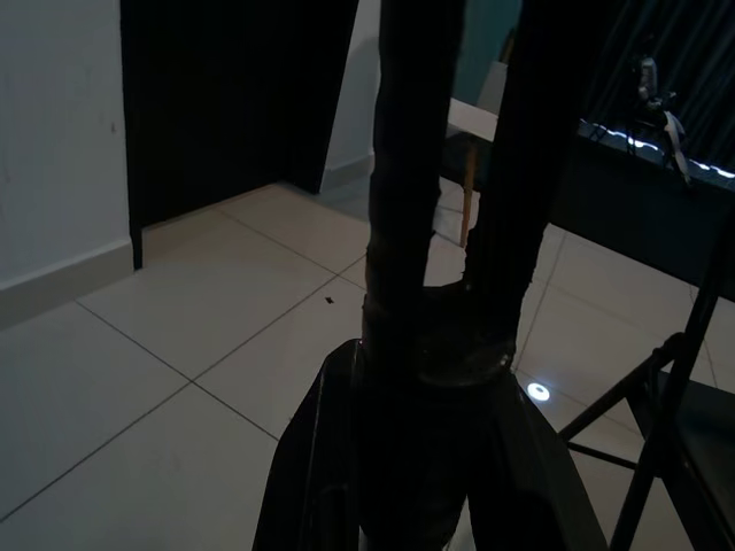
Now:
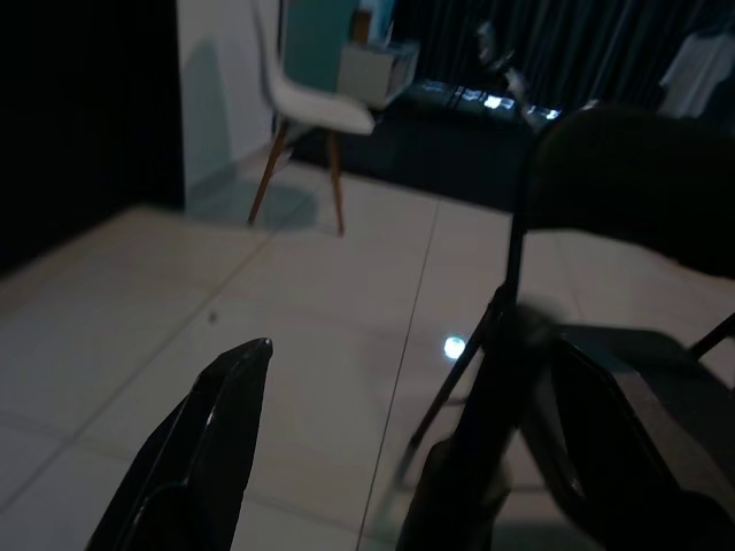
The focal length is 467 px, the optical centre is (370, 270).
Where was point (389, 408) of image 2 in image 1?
hidden
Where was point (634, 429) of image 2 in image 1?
on the gripper
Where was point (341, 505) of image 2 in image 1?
hidden
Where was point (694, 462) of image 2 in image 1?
on the gripper
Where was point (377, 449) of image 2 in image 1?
hidden
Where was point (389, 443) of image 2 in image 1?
hidden
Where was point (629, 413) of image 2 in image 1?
on the gripper
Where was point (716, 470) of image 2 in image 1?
on the gripper
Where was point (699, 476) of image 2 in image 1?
on the gripper
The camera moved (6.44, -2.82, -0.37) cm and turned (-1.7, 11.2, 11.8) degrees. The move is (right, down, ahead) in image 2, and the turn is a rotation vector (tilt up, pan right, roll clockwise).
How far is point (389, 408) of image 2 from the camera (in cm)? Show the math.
In image 1: hidden, so can't triangulate
Depth by eye: about 94.1 cm
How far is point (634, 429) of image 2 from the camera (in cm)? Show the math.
In image 1: it moves with the camera, so can't triangulate
Depth by eye: about 7.7 cm
